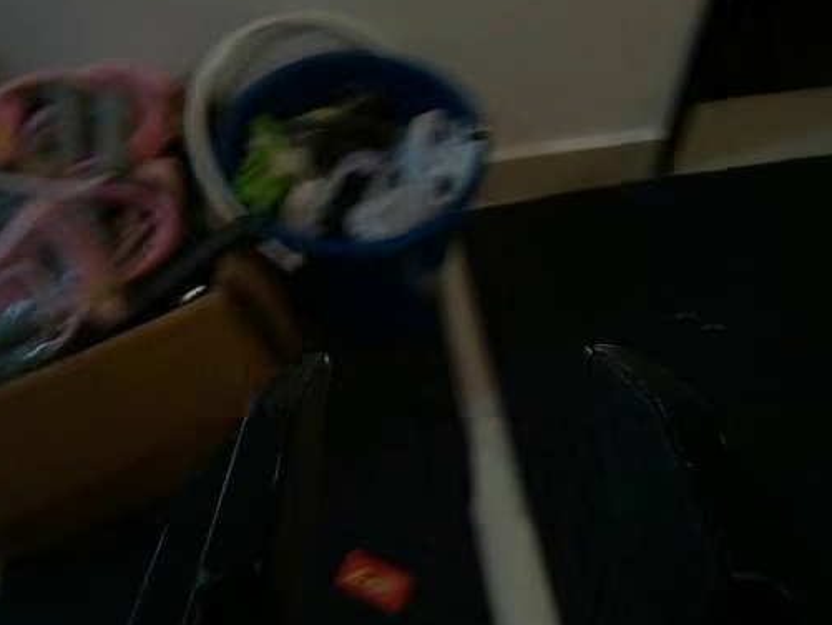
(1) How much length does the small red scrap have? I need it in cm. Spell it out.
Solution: Nine centimetres.
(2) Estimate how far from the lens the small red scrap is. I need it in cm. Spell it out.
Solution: Seventy-six centimetres.
